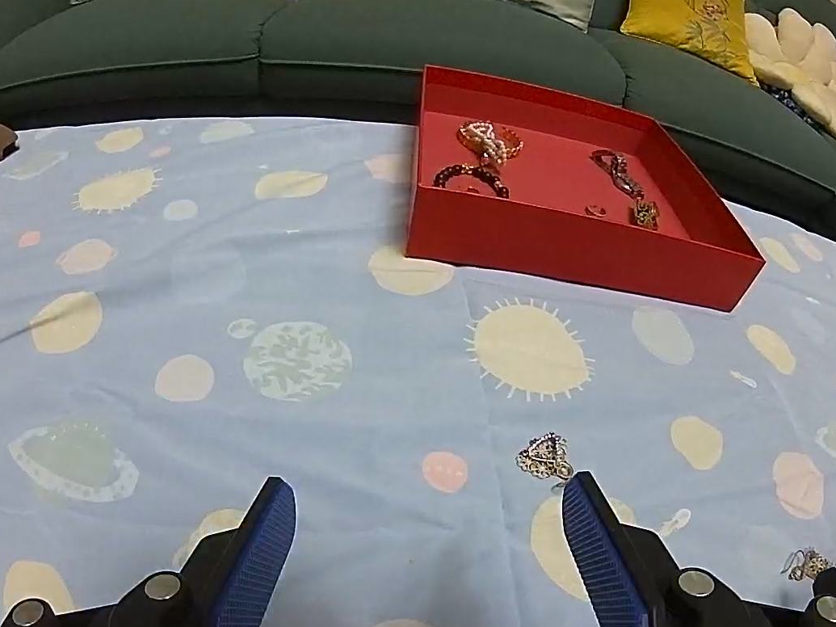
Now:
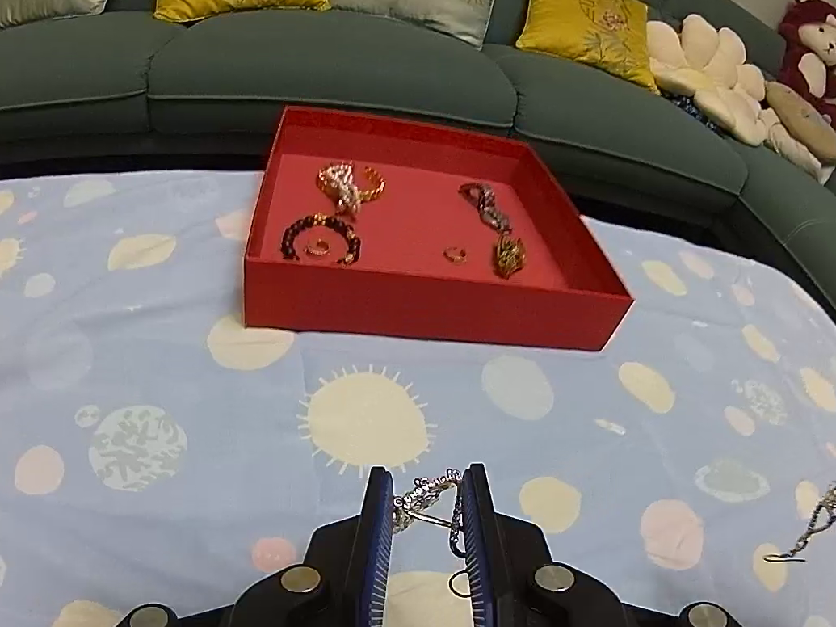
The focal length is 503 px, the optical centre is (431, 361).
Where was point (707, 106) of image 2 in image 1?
[804, 100]
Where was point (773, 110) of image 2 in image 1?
out of view
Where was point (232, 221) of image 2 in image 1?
[380, 164]
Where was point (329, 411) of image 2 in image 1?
[494, 338]
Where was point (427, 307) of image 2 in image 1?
[584, 249]
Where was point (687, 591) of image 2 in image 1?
[810, 540]
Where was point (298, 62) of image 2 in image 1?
[412, 34]
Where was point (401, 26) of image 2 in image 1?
[508, 6]
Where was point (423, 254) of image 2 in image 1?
[566, 209]
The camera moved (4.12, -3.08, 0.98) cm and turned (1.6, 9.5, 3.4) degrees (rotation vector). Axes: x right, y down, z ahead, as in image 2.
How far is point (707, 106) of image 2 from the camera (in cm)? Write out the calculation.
Same point in image 1: (804, 100)
Lens distortion: too large to triangulate
Depth by eye ≈ 113.2 cm
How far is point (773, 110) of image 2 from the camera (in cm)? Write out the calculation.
Same point in image 1: out of view, so can't triangulate
Depth by eye ≈ 138.6 cm
